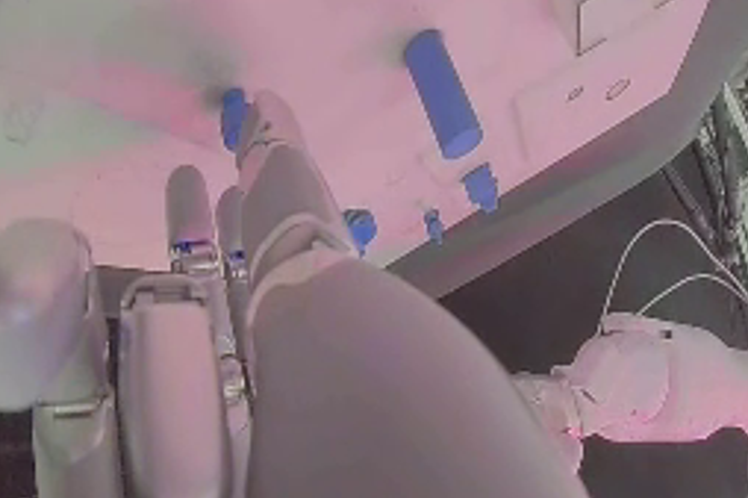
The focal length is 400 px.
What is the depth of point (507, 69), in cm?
18.9
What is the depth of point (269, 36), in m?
0.12
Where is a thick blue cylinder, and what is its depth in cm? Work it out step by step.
Position in the image: (446, 101)
Opposite edges: (416, 37), (466, 151)
Size in pixels = sqrt((466 - 416)^2 + (151 - 37)^2) = 124 px
Real size ≈ 4.1 cm
Distance from the camera = focal length * real size / size in pixels = 400 * 4.1 / 124 = 13.2 cm
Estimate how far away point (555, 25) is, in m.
0.17
